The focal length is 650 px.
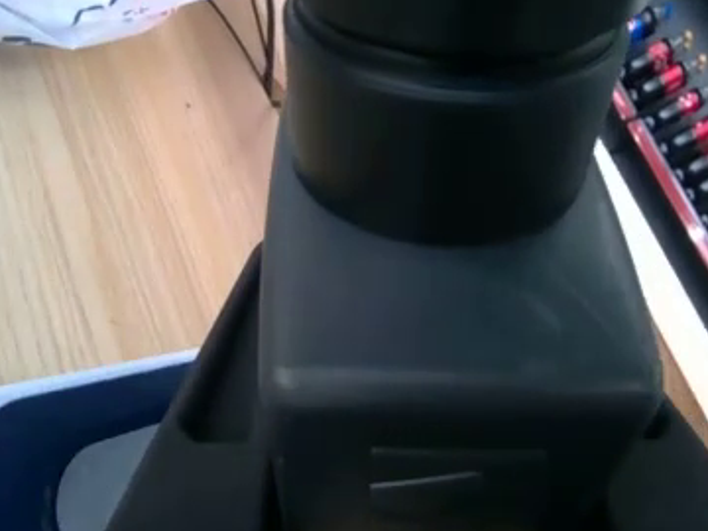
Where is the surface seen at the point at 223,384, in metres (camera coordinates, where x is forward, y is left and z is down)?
(0.087, 0.018, 0.016)

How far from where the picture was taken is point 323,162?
2.64 inches

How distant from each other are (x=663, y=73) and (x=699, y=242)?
1.494 feet

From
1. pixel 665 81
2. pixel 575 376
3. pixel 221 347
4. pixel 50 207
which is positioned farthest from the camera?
pixel 665 81

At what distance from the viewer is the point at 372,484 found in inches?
2.70

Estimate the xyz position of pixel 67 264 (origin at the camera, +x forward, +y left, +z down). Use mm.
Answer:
(189, 83, 0)

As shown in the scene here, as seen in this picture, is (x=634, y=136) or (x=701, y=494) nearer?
(x=701, y=494)

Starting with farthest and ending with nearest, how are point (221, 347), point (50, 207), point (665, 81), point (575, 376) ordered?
1. point (665, 81)
2. point (50, 207)
3. point (221, 347)
4. point (575, 376)

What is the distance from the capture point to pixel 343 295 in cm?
6.4

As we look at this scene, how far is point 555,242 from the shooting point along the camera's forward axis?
0.228ft

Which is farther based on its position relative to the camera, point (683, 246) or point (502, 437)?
point (683, 246)

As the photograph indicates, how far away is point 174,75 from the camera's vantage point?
0.338 m

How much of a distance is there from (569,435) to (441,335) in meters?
0.016

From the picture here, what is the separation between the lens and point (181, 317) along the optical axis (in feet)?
0.736

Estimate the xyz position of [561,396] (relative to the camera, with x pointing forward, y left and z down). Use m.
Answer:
(0.060, -0.019, 0.012)

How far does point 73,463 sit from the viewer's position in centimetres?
11.1

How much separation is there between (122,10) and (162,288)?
0.362 feet

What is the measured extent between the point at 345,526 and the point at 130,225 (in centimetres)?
17.5

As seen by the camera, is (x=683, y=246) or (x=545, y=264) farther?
(x=683, y=246)

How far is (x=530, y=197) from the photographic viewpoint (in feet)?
0.217

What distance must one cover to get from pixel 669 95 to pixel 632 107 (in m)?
0.093

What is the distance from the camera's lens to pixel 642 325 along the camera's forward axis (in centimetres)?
6.4

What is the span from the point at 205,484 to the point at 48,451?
4.8 centimetres
